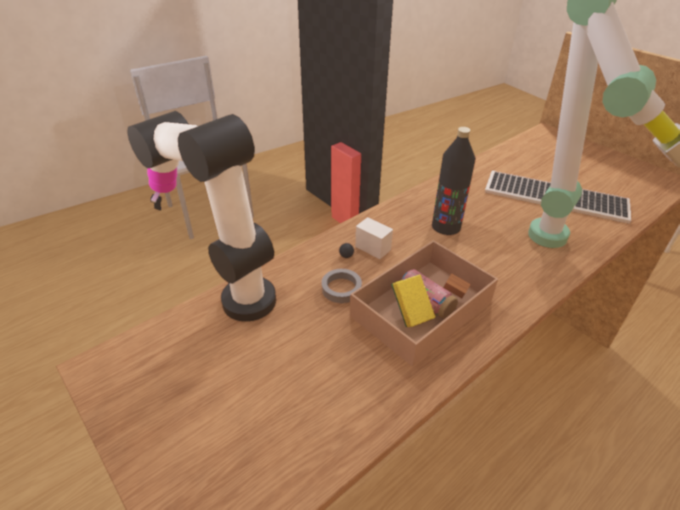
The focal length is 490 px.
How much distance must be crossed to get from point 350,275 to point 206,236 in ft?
5.802

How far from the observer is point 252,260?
3.490 feet

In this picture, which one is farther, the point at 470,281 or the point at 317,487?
the point at 470,281

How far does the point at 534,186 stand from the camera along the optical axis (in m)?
1.592

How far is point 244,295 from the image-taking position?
1.134 m

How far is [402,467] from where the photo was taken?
178.6 cm

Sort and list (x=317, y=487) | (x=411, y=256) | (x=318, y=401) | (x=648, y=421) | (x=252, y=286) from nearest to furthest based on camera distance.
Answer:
(x=317, y=487), (x=318, y=401), (x=252, y=286), (x=411, y=256), (x=648, y=421)

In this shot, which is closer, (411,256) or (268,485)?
(268,485)

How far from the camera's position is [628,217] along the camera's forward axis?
1.470 m

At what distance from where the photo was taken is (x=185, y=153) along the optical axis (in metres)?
0.935

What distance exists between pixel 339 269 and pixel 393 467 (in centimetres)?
93.0

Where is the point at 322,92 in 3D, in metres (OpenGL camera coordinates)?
(-0.094, 0.882, -2.631)

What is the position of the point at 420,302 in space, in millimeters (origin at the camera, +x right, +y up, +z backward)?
(187, -110, -1133)

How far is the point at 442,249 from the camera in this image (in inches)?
49.72

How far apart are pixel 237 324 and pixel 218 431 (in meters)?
0.275

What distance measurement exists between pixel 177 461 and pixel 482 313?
748mm

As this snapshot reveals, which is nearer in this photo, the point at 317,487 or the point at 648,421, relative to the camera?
the point at 317,487

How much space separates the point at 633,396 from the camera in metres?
2.024

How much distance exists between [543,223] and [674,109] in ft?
2.344

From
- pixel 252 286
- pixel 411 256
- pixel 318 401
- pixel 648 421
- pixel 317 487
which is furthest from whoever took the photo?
pixel 648 421

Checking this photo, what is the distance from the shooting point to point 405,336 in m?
1.030

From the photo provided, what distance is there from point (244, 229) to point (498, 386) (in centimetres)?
148.0

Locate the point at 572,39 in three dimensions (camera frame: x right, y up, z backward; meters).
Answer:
(0.525, 0.486, -1.096)
